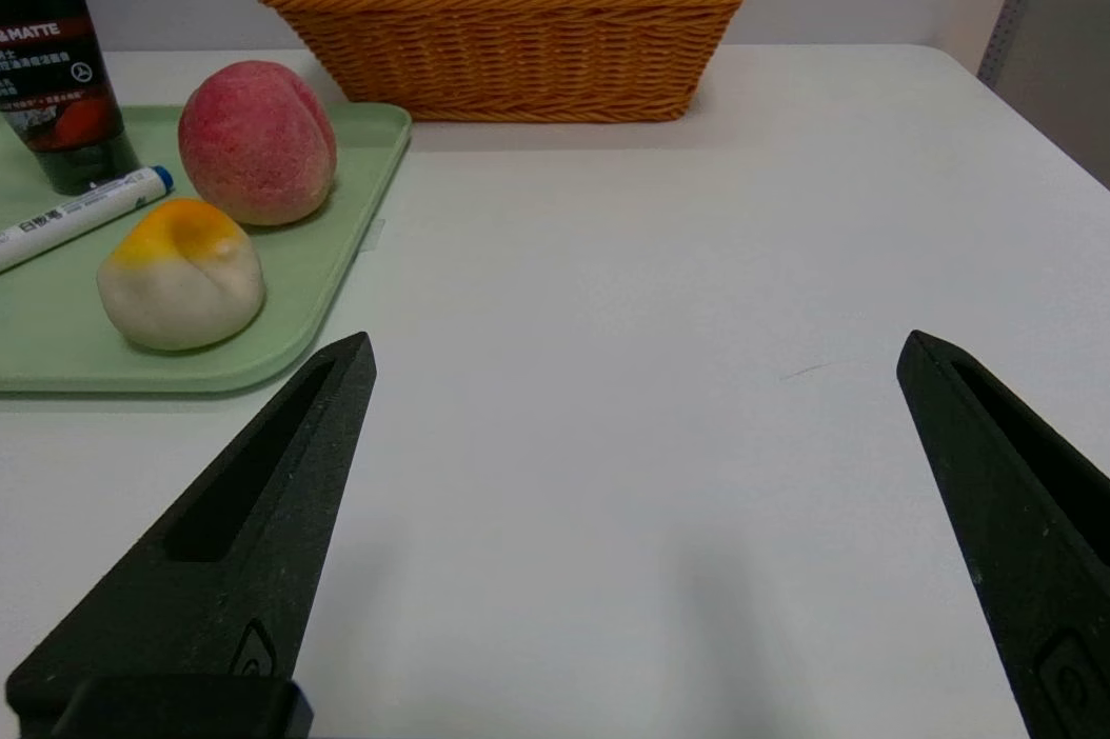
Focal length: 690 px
- How wide do my fingers need to spread to hold the peach at column 254, row 130?
- 7.0 centimeters
- From this vantage point, how far off is the tube at column 24, row 40?
- 33.6 centimeters
